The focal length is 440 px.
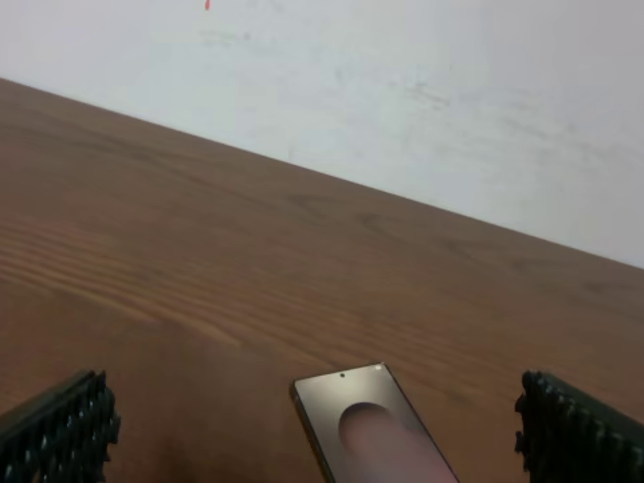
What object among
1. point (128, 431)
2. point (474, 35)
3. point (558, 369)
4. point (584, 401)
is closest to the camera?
point (584, 401)

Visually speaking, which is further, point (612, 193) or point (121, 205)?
point (612, 193)

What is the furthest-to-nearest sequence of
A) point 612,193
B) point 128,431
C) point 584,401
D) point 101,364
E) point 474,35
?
1. point 612,193
2. point 474,35
3. point 101,364
4. point 128,431
5. point 584,401

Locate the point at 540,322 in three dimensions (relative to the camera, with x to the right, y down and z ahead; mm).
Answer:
(226, 84, 449)

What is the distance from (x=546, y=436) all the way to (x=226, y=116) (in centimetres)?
56.9

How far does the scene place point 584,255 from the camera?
24.97 inches

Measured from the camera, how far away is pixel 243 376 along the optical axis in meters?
0.29

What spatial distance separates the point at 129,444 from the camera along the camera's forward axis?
0.767 ft

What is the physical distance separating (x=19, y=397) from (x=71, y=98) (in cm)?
48.3

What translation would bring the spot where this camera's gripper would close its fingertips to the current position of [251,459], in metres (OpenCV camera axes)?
(-0.040, 0.090, 0.150)

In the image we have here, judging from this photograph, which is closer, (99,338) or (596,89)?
(99,338)

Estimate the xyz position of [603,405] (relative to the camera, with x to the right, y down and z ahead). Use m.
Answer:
(0.050, 0.029, 0.077)

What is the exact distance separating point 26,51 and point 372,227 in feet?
1.65

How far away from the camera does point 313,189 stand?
1.843 feet

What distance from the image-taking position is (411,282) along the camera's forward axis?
0.45 metres

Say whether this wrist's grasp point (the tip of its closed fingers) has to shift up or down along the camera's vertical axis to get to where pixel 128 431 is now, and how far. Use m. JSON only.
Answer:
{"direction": "down", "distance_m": 0.071}

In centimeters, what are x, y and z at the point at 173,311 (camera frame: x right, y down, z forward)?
(-11.0, 5.2, 32.3)

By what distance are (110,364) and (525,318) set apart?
0.38 meters

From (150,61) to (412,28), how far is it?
33.2 cm

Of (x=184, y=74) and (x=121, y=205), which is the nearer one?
(x=121, y=205)

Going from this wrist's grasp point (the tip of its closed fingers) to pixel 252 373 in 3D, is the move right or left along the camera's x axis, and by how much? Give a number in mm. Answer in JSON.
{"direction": "left", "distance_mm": 46}

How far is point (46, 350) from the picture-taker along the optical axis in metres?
0.27

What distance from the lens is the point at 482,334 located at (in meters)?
0.40

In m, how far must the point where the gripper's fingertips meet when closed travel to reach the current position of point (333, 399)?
0.20

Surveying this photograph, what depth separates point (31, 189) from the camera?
1.307 feet

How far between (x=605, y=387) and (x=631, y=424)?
0.39 meters

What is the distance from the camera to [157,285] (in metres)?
0.34
